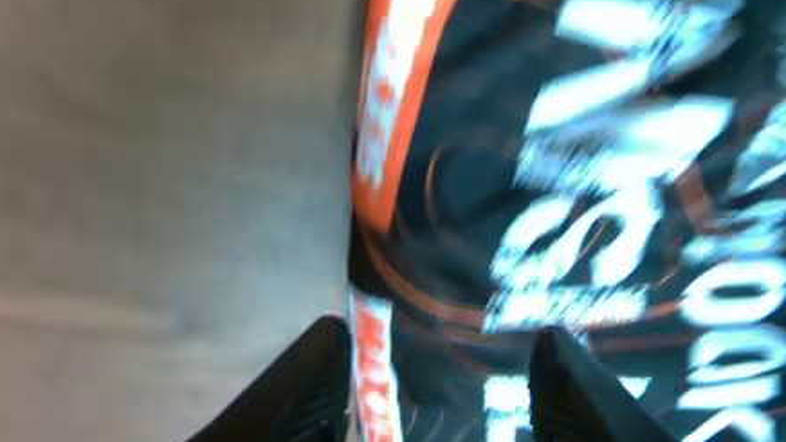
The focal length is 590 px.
gap fingertips the red label strip at 399,51:
8 centimeters
gripper advance to level with the black garment at 624,157:
8 centimeters
the black garment at 624,157 offset from gripper (L/R):
Right: 5 centimeters
